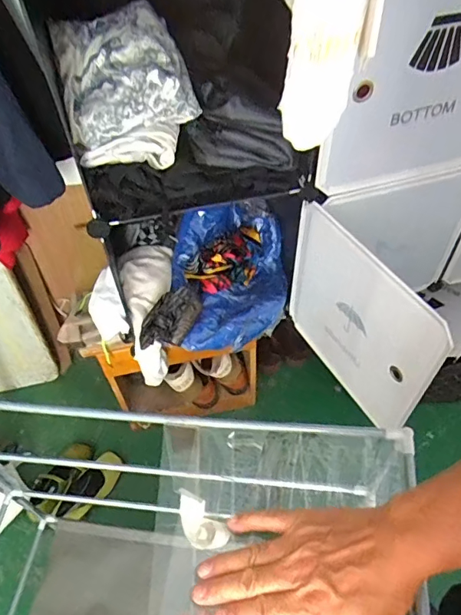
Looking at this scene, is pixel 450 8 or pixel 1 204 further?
pixel 1 204

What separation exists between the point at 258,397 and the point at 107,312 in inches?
26.42

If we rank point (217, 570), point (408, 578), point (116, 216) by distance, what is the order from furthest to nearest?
point (116, 216) → point (217, 570) → point (408, 578)

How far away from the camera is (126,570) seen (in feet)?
2.952

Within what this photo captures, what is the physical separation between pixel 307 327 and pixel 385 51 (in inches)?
21.53

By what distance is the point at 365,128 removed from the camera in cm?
75.7

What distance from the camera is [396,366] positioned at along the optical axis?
0.784 m

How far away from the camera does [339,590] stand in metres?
0.362

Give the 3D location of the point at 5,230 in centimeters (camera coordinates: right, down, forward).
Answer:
(-56.3, -19.2, 120.0)

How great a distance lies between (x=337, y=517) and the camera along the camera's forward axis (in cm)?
40.6

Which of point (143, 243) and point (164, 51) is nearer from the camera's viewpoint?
point (164, 51)

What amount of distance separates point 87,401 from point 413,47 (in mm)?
1468

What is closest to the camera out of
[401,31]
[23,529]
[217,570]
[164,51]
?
[217,570]

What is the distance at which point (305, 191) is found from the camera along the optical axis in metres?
0.838

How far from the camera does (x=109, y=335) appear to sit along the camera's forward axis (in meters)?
1.050

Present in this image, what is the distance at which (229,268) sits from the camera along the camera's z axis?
3.502 feet

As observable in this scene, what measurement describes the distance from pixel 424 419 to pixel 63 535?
3.602 feet

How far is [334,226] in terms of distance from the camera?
2.584 feet

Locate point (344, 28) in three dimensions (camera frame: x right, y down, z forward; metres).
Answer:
(0.076, -0.186, 0.323)

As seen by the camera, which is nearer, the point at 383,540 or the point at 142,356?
the point at 383,540

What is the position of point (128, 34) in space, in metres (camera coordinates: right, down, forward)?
(-0.150, -0.400, 0.711)

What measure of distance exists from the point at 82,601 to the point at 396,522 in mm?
745

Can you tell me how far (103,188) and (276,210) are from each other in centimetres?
47.6
